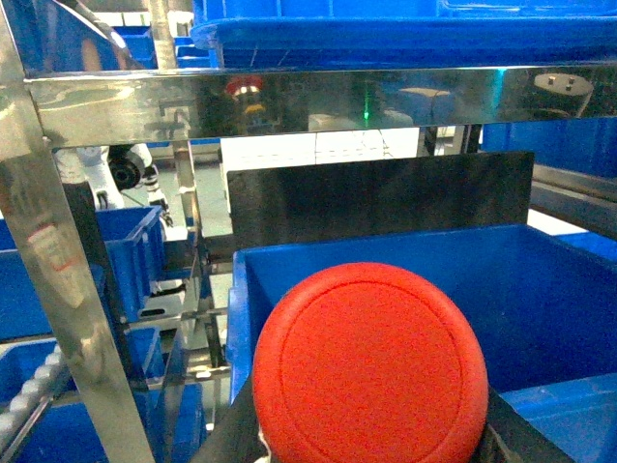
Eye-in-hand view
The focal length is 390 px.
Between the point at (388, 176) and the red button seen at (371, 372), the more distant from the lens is the point at (388, 176).
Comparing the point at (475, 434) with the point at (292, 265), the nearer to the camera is the point at (475, 434).
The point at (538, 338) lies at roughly 57.7 cm from the camera.
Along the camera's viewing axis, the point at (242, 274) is 48.2 cm out.
